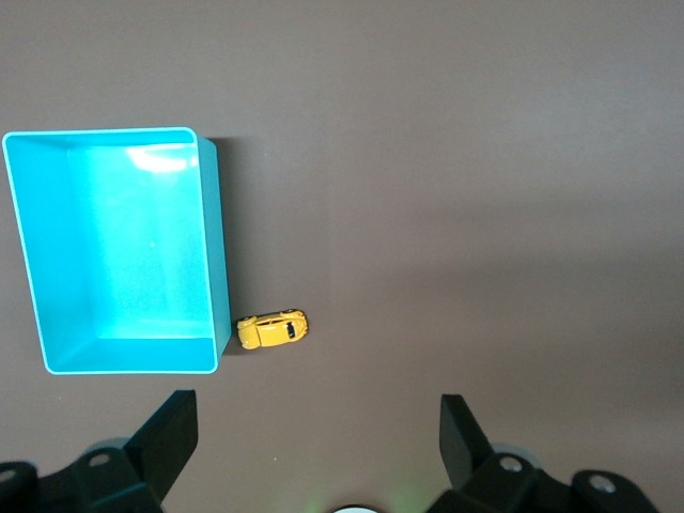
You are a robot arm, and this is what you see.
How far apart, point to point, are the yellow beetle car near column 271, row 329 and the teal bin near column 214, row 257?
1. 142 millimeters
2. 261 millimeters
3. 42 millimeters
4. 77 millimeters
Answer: 1. 142 millimeters
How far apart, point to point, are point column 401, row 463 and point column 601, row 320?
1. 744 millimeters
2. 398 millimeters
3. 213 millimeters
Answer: 2. 398 millimeters
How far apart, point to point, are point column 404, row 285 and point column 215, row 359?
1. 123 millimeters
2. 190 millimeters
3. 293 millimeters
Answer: 3. 293 millimeters
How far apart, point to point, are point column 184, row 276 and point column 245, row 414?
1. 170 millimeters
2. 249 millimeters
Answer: 2. 249 millimeters
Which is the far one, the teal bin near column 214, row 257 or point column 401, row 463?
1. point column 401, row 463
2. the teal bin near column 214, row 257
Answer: 1. point column 401, row 463
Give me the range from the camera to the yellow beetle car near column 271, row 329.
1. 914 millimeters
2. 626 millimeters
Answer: 2. 626 millimeters
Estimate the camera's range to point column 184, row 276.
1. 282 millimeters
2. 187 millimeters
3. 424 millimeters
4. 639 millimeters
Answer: 4. 639 millimeters
